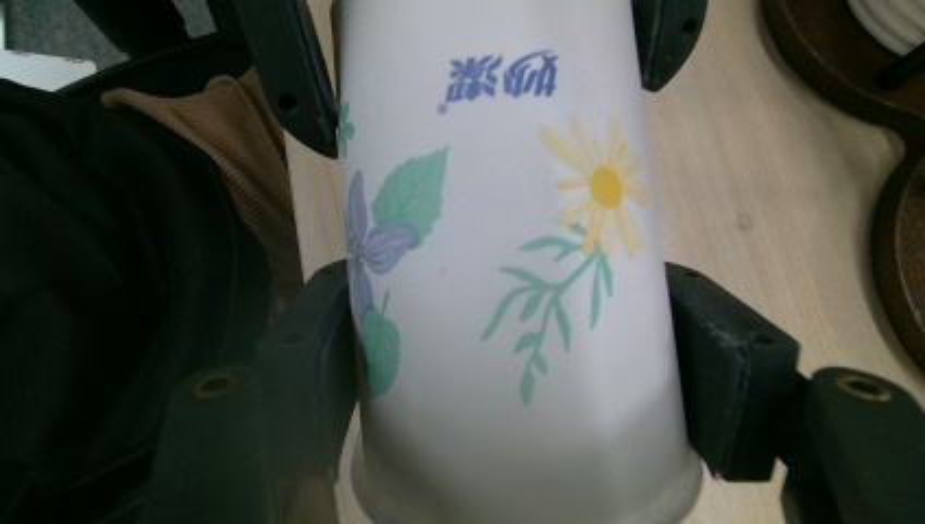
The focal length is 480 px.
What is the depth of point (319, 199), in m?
0.171
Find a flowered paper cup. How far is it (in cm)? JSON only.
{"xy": [522, 411], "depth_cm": 5.4}
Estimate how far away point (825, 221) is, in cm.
15.4
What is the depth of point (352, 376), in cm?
7.8
